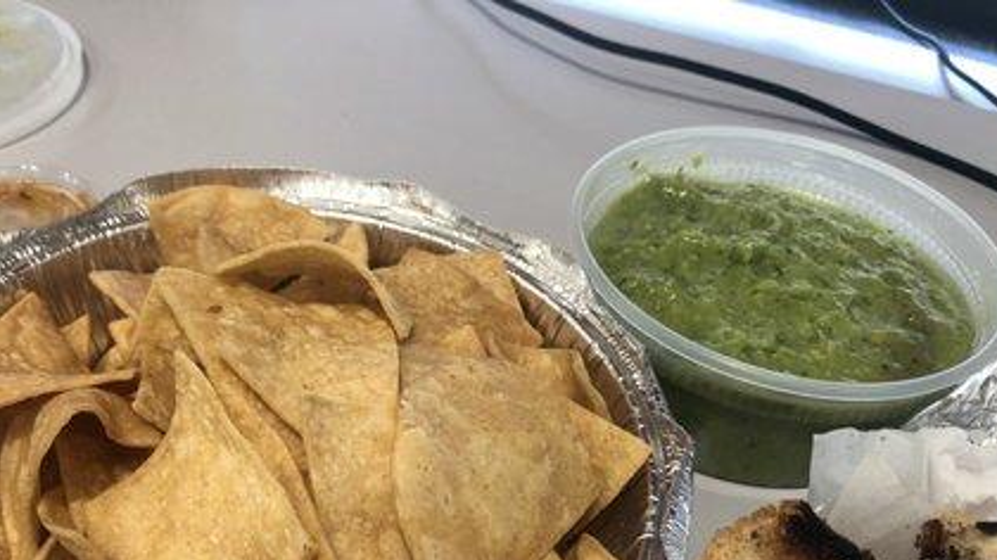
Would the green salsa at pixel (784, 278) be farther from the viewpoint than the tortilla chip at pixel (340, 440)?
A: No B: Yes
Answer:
B: Yes
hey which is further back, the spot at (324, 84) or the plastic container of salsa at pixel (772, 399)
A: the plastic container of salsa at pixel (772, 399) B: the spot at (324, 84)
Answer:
B: the spot at (324, 84)
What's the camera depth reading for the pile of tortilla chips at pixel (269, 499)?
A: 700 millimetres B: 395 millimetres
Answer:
B: 395 millimetres
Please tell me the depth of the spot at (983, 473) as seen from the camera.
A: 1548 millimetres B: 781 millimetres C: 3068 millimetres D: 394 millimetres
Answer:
D: 394 millimetres
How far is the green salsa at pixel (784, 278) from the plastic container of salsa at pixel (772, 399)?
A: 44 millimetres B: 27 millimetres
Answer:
A: 44 millimetres
